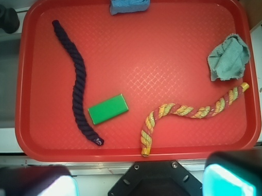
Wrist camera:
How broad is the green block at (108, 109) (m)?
0.03 metres
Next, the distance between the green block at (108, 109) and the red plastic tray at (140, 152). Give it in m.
0.08 metres
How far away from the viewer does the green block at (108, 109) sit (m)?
0.27 metres
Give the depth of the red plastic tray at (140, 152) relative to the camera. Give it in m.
0.26 metres
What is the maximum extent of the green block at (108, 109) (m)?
0.06 metres
